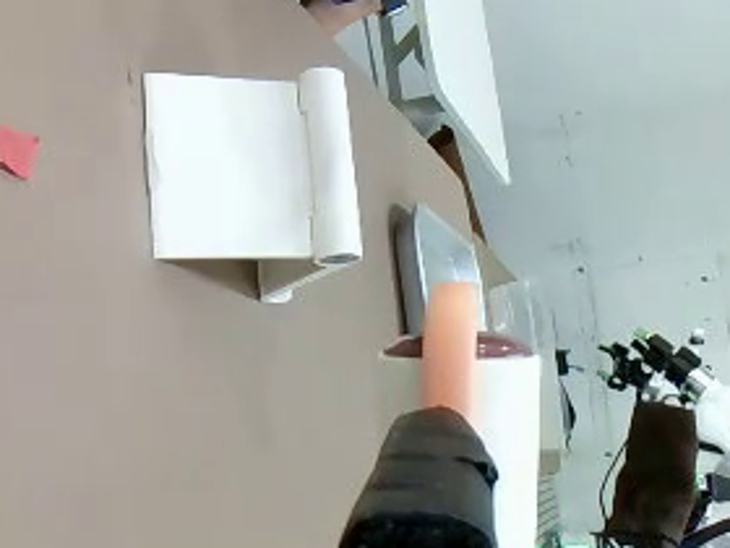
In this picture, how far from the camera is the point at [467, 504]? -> 103 millimetres
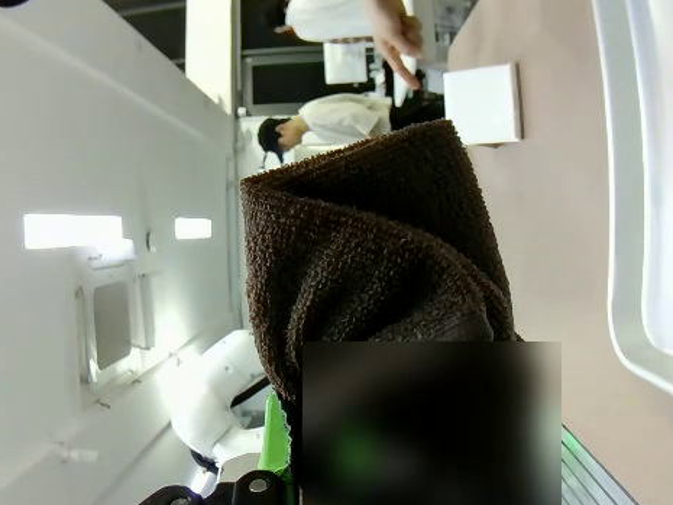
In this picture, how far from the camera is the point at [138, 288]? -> 3365 millimetres
